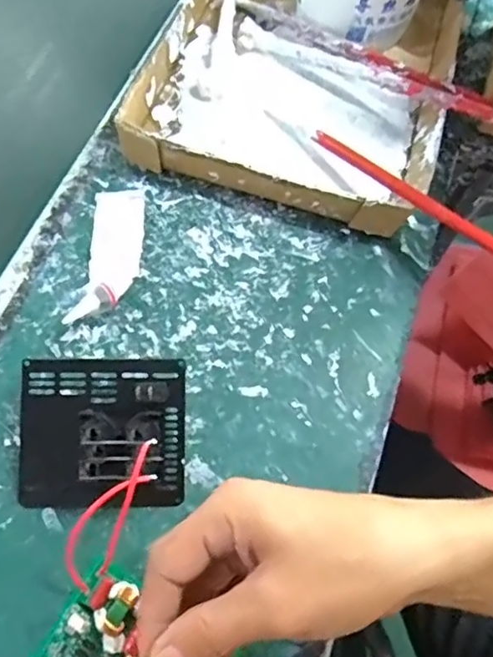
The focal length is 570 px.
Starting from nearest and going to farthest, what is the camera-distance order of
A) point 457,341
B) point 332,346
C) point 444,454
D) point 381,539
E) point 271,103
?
point 381,539 → point 332,346 → point 271,103 → point 444,454 → point 457,341

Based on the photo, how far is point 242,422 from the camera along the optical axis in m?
0.371

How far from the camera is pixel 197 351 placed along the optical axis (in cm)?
39.0

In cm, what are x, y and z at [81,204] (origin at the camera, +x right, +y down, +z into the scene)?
(-12.7, -9.6, 43.6)

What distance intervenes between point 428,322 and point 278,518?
2.625 ft

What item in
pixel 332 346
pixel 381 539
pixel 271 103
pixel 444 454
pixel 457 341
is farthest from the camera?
pixel 457 341

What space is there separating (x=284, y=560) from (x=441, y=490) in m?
0.690

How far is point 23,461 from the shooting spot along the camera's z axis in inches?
13.51

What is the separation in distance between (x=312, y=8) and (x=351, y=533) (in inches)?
18.44

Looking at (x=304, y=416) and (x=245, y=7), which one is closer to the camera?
(x=304, y=416)

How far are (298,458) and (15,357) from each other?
0.199 metres

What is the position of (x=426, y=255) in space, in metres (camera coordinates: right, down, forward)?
(0.137, -0.056, 0.435)

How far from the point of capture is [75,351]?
384 mm

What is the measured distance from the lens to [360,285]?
0.421 meters

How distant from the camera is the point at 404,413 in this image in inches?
34.55

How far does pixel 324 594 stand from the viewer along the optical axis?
0.723 ft

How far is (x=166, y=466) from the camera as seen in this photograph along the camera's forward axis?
34.8 centimetres

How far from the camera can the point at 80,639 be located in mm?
312

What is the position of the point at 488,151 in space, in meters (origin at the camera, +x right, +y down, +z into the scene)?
(0.205, -0.150, 0.483)

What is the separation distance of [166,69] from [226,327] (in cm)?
24.6

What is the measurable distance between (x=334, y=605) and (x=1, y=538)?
0.212 meters

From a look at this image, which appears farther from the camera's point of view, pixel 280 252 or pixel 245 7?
pixel 245 7

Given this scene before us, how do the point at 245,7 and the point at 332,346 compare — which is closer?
the point at 332,346
